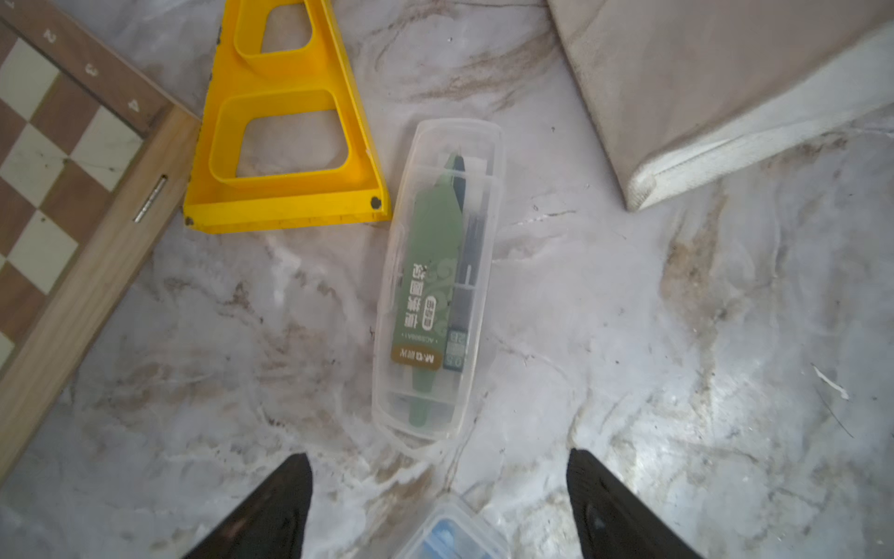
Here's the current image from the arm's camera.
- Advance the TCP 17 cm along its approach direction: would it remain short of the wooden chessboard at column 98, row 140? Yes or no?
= no
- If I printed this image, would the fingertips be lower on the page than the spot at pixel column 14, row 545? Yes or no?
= no
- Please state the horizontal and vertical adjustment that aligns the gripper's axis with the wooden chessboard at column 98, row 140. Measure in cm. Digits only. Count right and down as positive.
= (-14.6, -8.1)
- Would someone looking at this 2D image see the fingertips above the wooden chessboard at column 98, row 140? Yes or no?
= no
